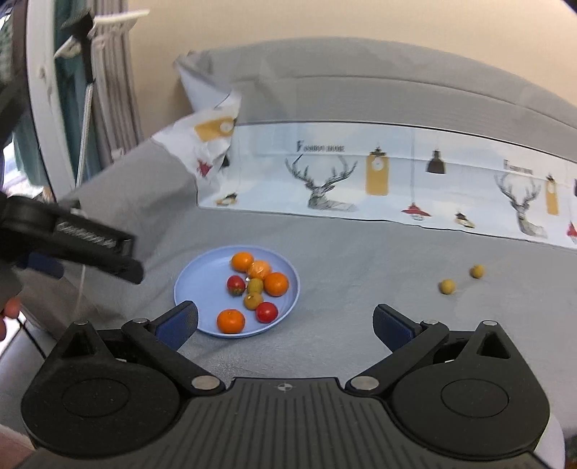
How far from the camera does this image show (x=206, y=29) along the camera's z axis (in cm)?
70.7

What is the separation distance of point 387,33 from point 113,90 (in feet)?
3.237

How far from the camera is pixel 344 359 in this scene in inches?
12.73

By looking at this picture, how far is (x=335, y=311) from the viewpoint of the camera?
1.285 feet

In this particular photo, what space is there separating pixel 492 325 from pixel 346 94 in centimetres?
68.8

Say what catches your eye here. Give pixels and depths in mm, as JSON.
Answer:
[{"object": "round pale-blue plate", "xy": [194, 284], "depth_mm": 429}]

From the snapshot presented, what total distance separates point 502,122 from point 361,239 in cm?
57.1

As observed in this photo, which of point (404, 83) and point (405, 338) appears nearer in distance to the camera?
point (405, 338)

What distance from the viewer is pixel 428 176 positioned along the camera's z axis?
637 mm

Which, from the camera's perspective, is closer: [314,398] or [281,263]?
[314,398]

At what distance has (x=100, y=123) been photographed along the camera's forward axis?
70.9 cm

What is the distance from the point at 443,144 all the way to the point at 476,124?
0.131 m

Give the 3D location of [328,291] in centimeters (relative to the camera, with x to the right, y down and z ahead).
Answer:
(6.8, 7.9, 42.8)

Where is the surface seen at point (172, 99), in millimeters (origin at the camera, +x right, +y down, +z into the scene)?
(-444, -557, 878)

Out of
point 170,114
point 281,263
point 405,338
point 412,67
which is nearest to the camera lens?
point 405,338

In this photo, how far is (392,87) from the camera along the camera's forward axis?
582 mm

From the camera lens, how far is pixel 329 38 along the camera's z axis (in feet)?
1.876

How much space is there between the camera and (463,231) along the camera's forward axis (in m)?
0.548
